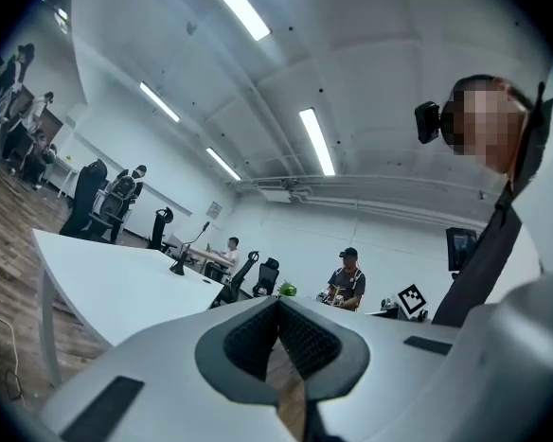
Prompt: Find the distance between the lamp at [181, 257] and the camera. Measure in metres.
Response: Around 0.77 meters.

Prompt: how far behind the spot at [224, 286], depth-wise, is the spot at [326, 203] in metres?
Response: My estimate is 1.24 meters.

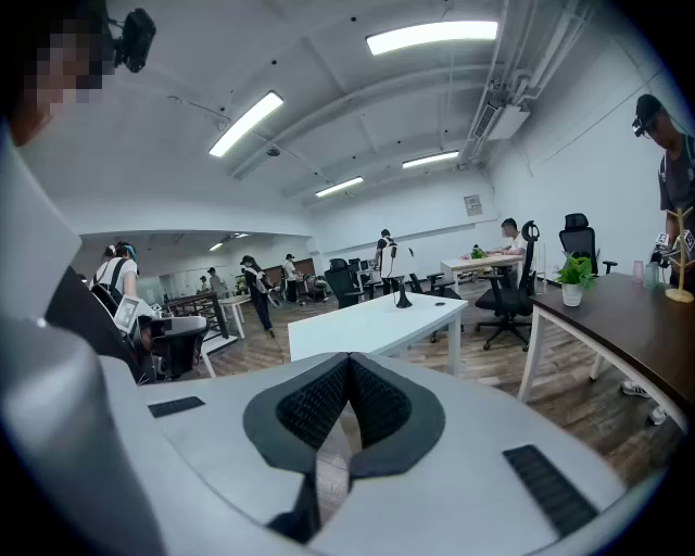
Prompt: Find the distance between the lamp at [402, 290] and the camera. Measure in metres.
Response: Around 0.97 meters.

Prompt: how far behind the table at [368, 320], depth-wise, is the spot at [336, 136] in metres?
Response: My estimate is 1.83 meters.

